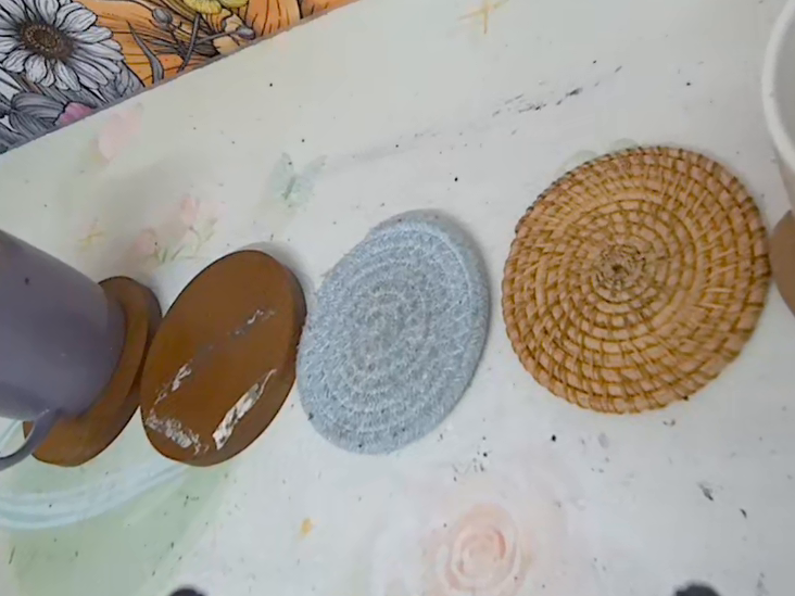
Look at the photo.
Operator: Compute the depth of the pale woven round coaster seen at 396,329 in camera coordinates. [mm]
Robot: 335mm
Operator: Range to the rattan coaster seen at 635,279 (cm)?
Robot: 28.6cm
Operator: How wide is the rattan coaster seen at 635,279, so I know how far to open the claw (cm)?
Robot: 10.4cm
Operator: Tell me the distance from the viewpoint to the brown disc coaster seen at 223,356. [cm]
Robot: 38.2cm
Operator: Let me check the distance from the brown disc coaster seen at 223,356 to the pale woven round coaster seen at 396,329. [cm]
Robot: 10.6cm
